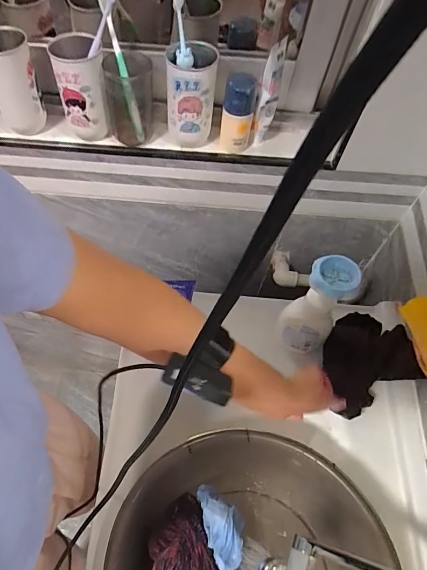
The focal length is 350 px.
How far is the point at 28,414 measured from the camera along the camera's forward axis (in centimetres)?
28.3

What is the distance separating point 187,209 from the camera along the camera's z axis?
753 millimetres

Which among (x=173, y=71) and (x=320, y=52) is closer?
(x=173, y=71)

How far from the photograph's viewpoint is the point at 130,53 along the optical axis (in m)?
0.66

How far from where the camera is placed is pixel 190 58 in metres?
0.63

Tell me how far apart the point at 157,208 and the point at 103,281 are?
1.440 feet

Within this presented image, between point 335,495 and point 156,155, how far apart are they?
610 millimetres

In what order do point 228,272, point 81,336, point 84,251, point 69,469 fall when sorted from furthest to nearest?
point 81,336 > point 228,272 > point 69,469 > point 84,251

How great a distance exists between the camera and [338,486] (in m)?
0.45

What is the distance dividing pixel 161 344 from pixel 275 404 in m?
0.15

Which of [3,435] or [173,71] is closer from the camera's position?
[3,435]

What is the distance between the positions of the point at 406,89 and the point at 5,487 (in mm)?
787

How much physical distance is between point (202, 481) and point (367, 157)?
2.283 ft

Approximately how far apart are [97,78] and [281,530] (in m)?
0.75

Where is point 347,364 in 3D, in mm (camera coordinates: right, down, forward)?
(219, 143, 600)

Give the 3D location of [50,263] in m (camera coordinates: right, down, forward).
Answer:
(-0.119, -0.011, 0.256)

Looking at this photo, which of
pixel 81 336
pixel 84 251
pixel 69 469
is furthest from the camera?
pixel 81 336

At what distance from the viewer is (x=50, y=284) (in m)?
0.26

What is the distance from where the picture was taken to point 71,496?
17.34 inches

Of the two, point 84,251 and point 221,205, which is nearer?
point 84,251

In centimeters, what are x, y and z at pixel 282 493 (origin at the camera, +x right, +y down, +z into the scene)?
(11.6, 35.7, 54.5)

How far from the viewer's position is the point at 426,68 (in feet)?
2.13

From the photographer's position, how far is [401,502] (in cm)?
49.7
